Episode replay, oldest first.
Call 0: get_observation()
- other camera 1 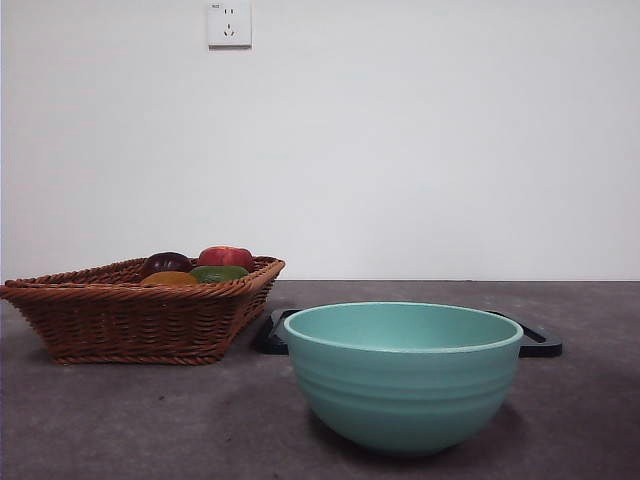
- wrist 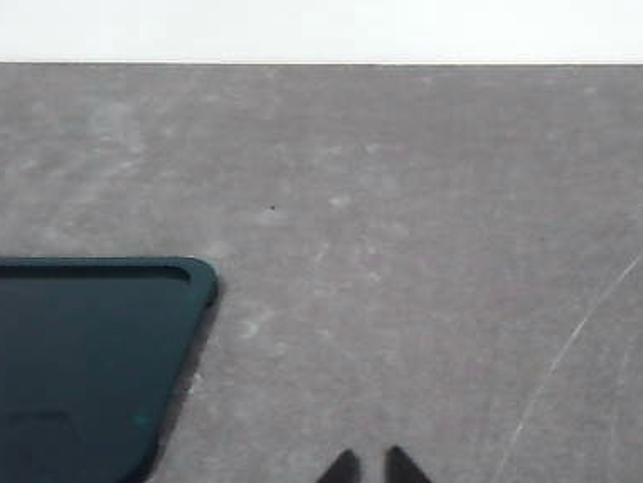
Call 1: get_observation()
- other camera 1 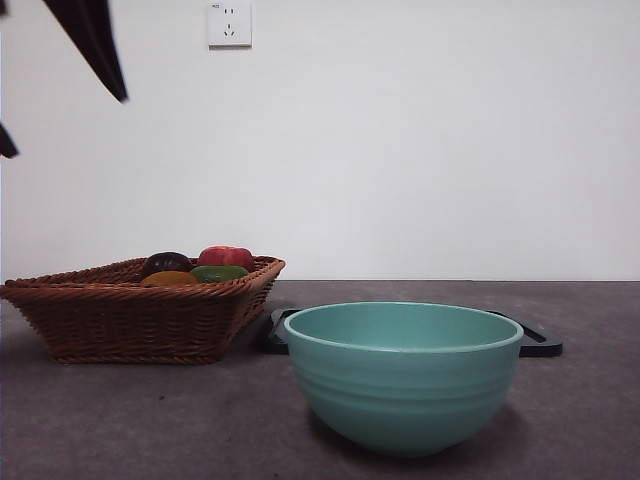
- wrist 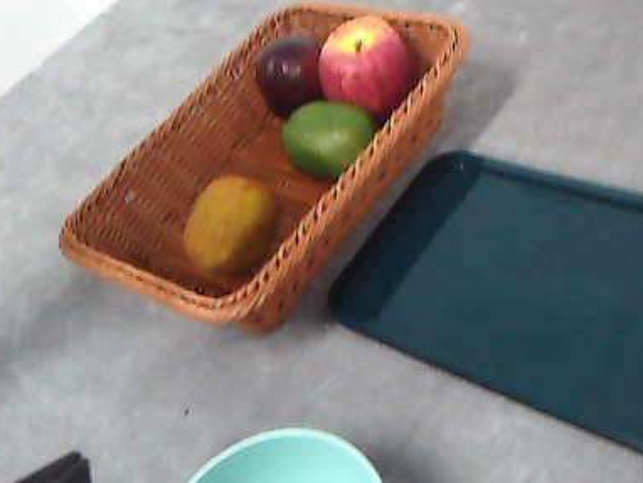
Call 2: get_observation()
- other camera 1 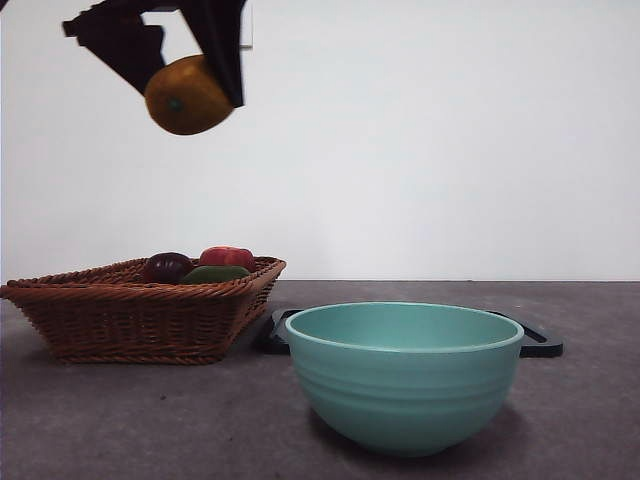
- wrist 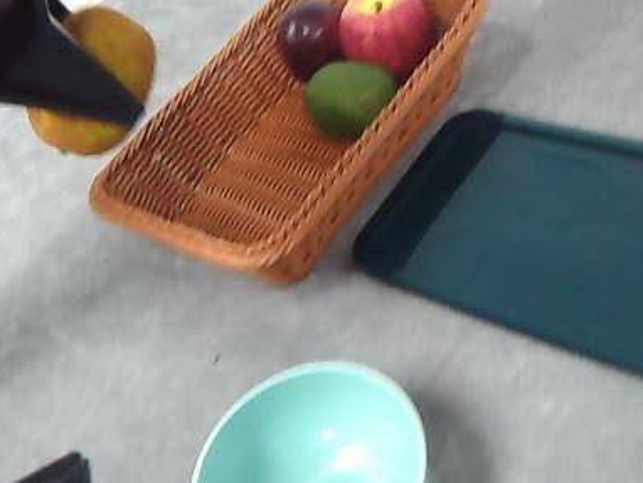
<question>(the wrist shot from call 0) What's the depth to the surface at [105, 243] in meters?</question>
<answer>0.433m</answer>
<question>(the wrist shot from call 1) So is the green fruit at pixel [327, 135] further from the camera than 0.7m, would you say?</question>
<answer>no</answer>
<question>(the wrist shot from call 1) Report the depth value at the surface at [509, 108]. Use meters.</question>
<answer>0.574m</answer>
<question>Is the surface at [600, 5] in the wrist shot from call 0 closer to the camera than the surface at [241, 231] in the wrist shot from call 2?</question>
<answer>no</answer>
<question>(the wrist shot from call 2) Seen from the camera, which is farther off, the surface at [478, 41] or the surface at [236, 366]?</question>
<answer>the surface at [478, 41]</answer>
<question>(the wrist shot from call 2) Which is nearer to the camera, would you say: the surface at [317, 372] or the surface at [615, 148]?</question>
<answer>the surface at [317, 372]</answer>
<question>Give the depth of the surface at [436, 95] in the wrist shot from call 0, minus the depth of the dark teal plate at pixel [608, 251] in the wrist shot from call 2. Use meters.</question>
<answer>0.185m</answer>
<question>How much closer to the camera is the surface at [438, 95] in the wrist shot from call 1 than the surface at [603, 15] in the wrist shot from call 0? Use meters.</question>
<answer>0.103m</answer>
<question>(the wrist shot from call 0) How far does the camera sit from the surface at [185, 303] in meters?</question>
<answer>0.365m</answer>
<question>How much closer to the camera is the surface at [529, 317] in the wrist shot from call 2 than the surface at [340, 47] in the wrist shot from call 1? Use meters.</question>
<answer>0.119m</answer>
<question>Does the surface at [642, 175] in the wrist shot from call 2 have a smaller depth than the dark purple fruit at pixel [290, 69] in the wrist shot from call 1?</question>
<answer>yes</answer>
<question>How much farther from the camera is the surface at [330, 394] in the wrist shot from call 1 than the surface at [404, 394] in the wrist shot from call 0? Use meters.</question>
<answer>0.146m</answer>
